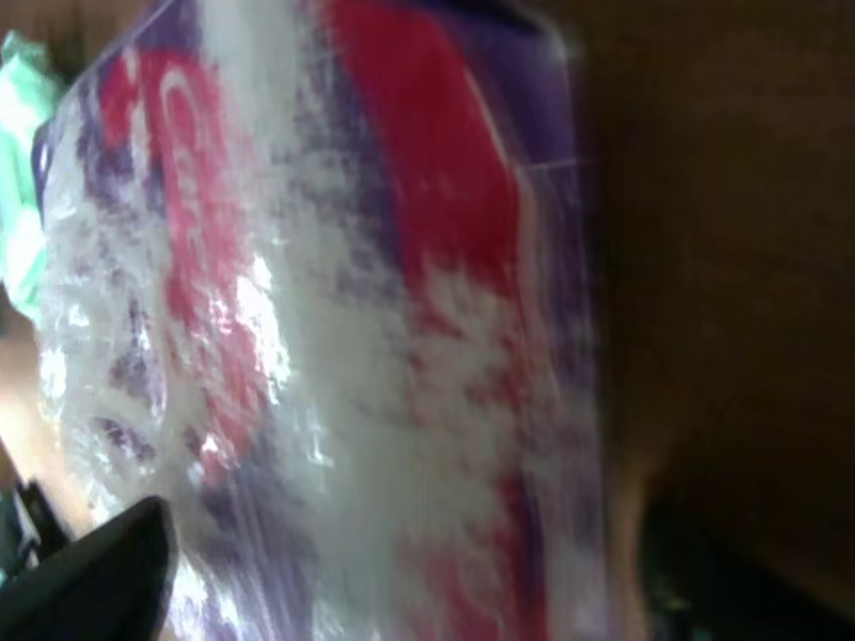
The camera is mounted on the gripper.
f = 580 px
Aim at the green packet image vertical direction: up
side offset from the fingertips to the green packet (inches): 6 to the left
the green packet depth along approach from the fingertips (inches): 7
